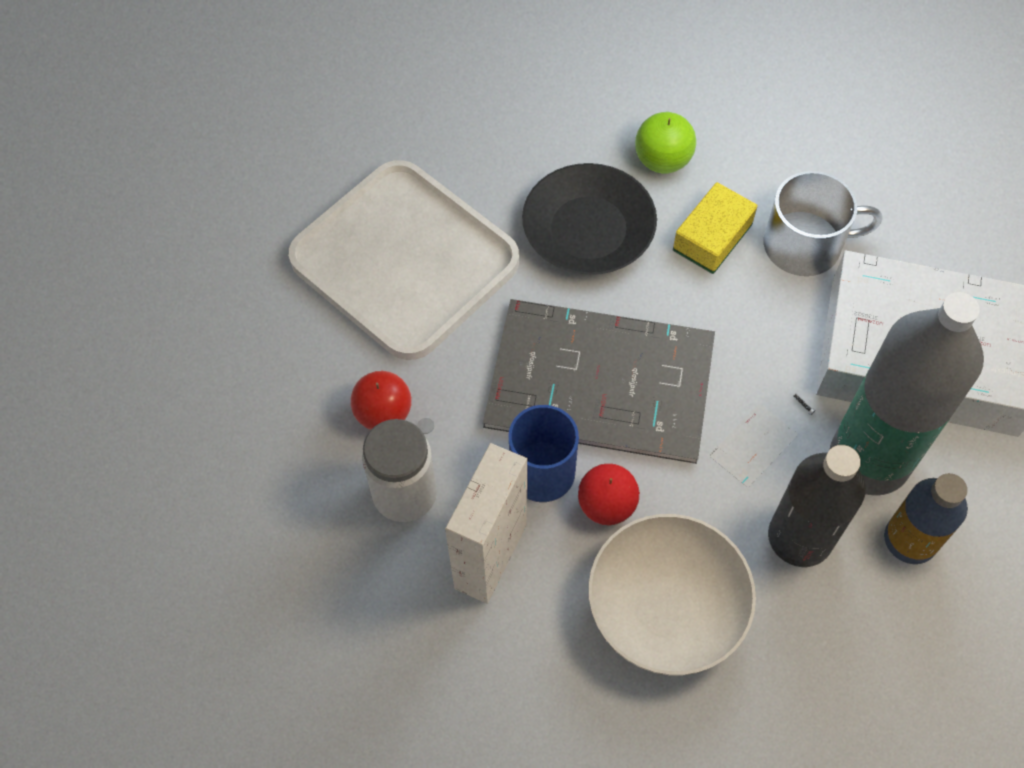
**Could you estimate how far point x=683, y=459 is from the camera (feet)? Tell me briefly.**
The distance between the lens and point x=683, y=459 is 4.4 feet.

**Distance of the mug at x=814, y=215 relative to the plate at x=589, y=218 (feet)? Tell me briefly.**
From the plate at x=589, y=218 to the mug at x=814, y=215 it is 0.9 feet.

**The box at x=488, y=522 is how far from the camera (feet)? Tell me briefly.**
In this image, the depth of the box at x=488, y=522 is roughly 3.7 feet.

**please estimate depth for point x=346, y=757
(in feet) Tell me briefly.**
Point x=346, y=757 is at a depth of 3.9 feet.

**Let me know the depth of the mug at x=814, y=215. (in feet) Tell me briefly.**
In camera coordinates, the mug at x=814, y=215 has a depth of 4.8 feet.

